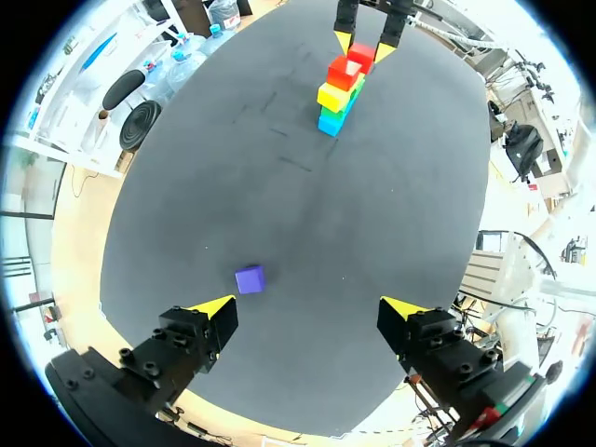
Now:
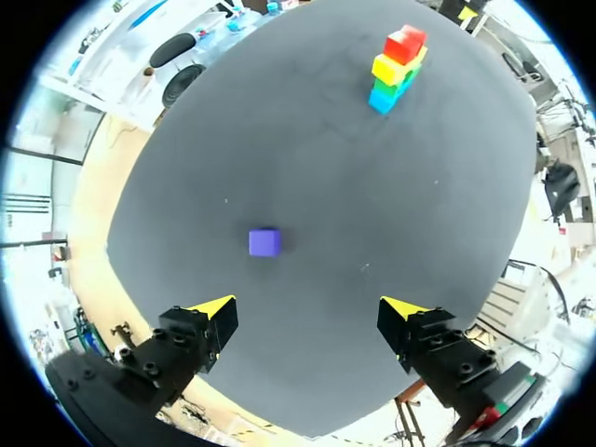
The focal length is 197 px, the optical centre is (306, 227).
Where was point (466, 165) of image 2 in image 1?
[420, 165]
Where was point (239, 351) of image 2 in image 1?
[251, 377]
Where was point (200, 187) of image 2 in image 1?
[179, 238]
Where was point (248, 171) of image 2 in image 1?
[220, 217]
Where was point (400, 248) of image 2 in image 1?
[371, 257]
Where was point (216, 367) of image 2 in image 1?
[234, 396]
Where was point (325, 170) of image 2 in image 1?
[289, 203]
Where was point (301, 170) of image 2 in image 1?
[267, 207]
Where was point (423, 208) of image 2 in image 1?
[385, 216]
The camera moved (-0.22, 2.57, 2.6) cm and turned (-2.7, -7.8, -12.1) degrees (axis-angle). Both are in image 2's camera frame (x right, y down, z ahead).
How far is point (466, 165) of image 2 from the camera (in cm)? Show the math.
In image 1: (420, 165)
Lens distortion: too large to triangulate
Depth ≈ 21.8 cm
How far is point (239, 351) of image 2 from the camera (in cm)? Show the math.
In image 1: (251, 377)
Lens distortion: too large to triangulate
Depth ≈ 25.2 cm
